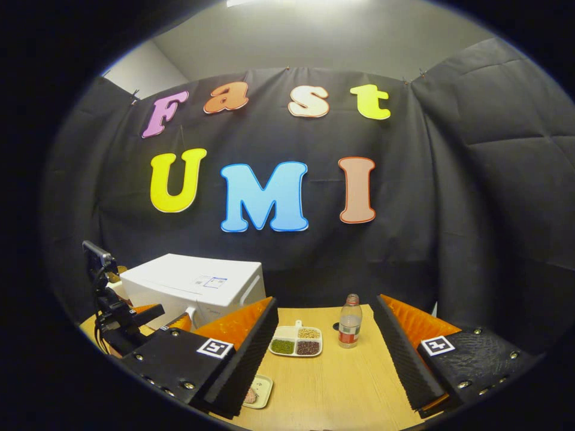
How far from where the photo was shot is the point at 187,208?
0.754 metres

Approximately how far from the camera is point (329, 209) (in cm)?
73.1

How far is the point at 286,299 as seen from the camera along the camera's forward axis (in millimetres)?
739

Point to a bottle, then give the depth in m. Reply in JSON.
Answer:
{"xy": [350, 329], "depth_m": 0.406}

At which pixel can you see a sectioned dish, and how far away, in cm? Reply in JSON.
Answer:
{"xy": [296, 341], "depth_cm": 45.0}

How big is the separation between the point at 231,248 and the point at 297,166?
17.93 inches

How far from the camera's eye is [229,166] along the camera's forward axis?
74.6 centimetres

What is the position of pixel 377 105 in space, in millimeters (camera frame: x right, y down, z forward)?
(401, -613, 702)

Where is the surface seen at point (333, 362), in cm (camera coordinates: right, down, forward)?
(9.6, 44.4, 35.3)

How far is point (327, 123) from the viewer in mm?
730

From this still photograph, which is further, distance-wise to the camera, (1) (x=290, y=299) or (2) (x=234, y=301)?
(1) (x=290, y=299)

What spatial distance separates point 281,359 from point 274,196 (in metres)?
0.634

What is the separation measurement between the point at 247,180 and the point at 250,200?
0.090 m

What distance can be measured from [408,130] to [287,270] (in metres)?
0.890

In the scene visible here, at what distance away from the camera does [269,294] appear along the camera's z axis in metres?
0.742

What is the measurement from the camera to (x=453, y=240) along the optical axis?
0.479 metres

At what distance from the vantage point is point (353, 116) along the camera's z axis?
719 mm

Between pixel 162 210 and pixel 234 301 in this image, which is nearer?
pixel 234 301
